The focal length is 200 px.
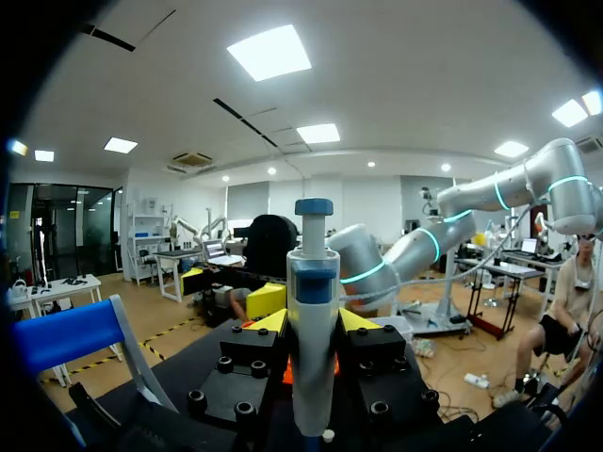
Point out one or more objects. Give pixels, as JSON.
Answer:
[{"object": "pipette", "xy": [314, 319]}]

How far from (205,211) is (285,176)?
2.628 meters

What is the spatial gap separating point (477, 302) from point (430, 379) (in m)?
1.377

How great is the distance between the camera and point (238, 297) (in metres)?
1.885

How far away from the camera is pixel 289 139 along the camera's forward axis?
3.159 m

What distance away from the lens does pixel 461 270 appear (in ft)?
12.341

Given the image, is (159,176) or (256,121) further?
(159,176)

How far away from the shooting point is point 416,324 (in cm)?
178.9

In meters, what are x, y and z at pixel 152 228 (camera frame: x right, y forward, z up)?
(-3.733, 3.600, 0.170)

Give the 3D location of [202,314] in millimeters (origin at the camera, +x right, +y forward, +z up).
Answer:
(-1438, 2204, -1047)

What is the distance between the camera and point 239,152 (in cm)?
351.5

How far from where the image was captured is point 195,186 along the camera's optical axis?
4.940 metres

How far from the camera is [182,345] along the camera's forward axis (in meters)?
1.455

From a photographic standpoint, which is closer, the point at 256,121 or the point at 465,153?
the point at 256,121

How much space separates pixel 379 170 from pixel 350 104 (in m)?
2.782

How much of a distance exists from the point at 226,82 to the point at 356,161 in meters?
3.118

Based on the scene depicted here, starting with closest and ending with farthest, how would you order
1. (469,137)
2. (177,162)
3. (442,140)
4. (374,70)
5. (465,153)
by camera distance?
(374,70)
(469,137)
(442,140)
(465,153)
(177,162)

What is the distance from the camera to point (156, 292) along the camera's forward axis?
2.699 metres
